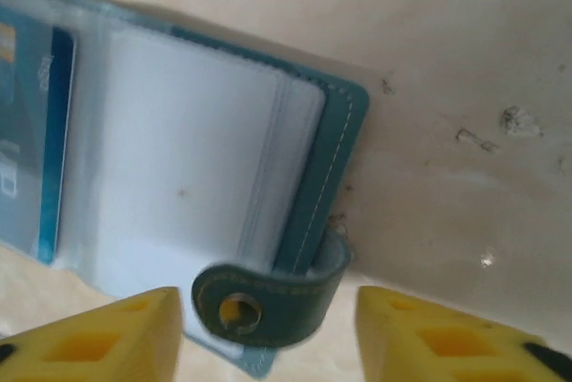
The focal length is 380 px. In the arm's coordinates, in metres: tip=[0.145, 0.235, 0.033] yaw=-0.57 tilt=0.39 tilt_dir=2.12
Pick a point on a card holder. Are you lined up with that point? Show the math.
Card holder: at (208, 144)
Where the gripper would land: (269, 304)
Gap right in the picture ~ -0.024 m
Gap up in the picture ~ 0.034 m
Picture right, in the arm's axes = (cos(yaw), sin(yaw)) = (cos(-0.57), sin(-0.57)) = (0.842, -0.540)
Picture up, in the arm's axes = (-sin(yaw), cos(yaw)) = (0.540, 0.842)
Move = gap right * picture right + gap up * picture up = -0.024 * (0.842, -0.540) + 0.034 * (0.540, 0.842) = (-0.002, 0.042) m
New position = tip + move = (0.145, 0.235) + (-0.002, 0.042) = (0.143, 0.277) m
Length of the move = sqrt((-0.002)**2 + 0.042**2) = 0.042 m
Lined up (within 0.02 m)? 0.042 >= 0.02, so no
